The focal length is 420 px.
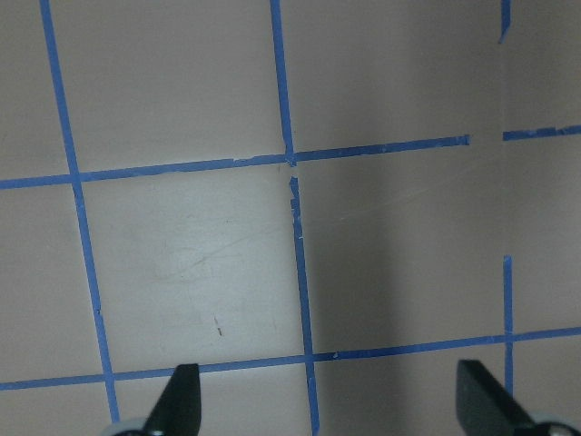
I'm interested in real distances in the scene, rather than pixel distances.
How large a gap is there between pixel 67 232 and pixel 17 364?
175 millimetres

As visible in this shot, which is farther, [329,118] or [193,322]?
[193,322]

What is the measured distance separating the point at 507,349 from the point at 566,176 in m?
0.212

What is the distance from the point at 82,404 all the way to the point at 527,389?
1.773 feet

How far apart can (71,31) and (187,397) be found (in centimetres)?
44.4

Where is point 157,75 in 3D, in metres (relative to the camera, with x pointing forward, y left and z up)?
(0.446, 0.144, 0.153)

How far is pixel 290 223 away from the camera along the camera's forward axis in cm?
47.4

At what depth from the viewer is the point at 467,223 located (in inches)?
18.83

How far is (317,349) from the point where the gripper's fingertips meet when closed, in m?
0.353

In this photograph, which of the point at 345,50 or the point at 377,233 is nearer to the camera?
the point at 345,50

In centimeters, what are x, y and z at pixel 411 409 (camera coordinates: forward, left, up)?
(51.4, -14.5, -23.1)

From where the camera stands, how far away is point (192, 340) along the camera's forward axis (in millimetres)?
494

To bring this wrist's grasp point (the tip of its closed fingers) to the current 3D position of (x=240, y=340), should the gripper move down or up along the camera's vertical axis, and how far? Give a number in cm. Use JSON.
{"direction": "down", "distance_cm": 8.4}

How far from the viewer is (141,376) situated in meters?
0.500

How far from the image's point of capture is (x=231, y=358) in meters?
0.499

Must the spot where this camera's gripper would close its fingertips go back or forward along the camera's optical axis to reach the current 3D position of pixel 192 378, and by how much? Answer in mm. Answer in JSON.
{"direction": "back", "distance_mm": 24}

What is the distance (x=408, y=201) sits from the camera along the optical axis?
473mm

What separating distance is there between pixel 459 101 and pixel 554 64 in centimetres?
10.8

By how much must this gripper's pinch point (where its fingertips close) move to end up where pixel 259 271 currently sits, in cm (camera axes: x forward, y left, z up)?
(32.2, 5.1, -0.1)

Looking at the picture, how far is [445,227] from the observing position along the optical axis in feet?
1.570

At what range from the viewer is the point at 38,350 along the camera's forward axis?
49.2 centimetres

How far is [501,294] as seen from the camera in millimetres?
493

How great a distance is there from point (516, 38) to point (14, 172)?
561mm

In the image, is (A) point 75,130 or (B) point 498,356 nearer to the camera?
(A) point 75,130

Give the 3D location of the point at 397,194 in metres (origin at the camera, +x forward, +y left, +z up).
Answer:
(0.472, -0.117, 0.028)
